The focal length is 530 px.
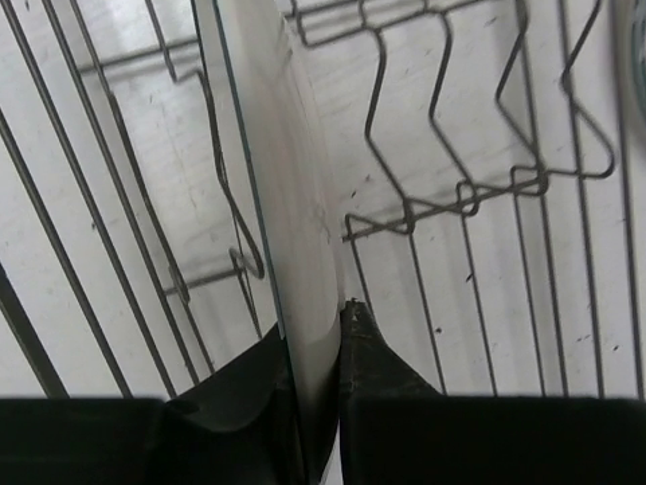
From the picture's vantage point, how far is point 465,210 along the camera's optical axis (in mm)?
302

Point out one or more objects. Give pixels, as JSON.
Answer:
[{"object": "plate", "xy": [266, 128]}]

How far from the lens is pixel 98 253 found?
0.930 ft

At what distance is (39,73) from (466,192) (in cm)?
22.6

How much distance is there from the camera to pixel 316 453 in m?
0.108

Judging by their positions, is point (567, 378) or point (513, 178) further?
point (567, 378)

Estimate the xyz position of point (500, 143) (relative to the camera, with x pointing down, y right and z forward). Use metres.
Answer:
(-0.056, 0.100, 0.293)

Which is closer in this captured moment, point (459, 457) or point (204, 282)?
point (459, 457)

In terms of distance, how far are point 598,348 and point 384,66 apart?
9.18 inches

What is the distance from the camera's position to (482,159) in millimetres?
294

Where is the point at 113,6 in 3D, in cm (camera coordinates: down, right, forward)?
(-11.0, -9.8, 25.2)

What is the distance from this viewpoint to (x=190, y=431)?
1.67 inches

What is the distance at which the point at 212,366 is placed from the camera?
1.016ft

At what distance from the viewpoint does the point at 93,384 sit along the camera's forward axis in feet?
0.999

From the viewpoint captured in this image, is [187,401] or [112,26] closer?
[187,401]

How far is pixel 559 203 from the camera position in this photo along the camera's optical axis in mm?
308

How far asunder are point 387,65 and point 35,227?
0.654ft

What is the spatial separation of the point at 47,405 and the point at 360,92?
10.24 inches
